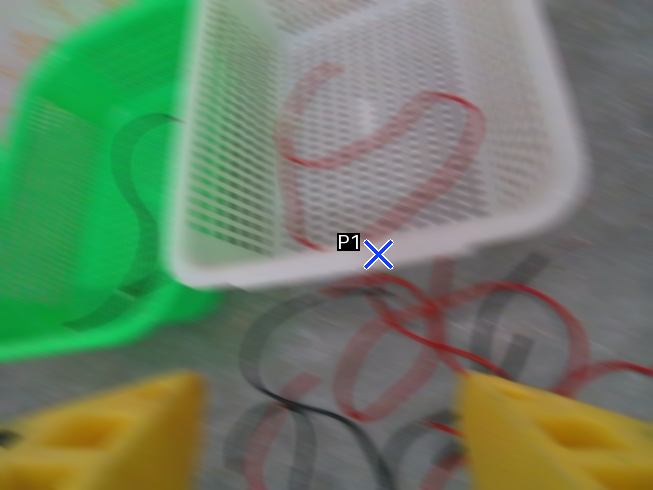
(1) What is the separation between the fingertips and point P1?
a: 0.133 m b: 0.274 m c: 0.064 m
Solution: a
